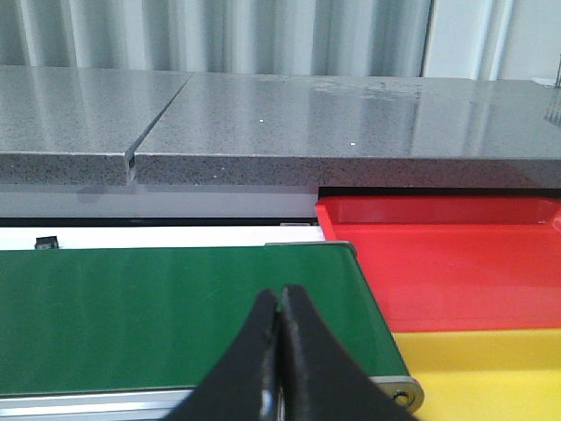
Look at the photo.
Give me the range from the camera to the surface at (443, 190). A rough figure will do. 58 cm
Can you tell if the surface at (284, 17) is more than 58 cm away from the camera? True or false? true
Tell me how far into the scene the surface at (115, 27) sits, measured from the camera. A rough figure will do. 107 cm
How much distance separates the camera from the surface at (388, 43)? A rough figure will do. 112 cm
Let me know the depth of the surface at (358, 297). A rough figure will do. 33 cm
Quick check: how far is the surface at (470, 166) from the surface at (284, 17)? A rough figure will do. 70 cm
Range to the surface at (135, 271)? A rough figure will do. 35 cm
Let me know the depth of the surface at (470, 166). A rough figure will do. 55 cm
